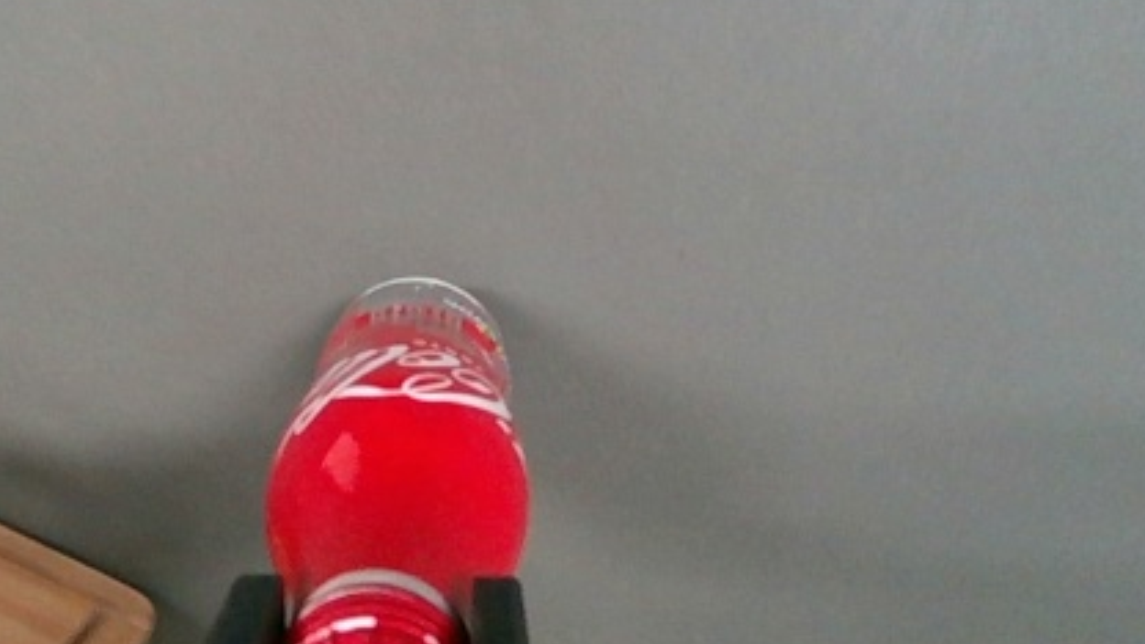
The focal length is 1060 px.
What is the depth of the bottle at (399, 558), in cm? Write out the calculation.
True size: about 4.3 cm
Edge pixels: (273, 558), (516, 558)
Size in pixels = 516 - 273 = 243 px
Depth = focal length * true size / size in pixels = 1060 * 4.3 / 243 = 18.8 cm
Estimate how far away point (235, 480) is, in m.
0.346
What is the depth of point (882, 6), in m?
0.319
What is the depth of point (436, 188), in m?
0.330
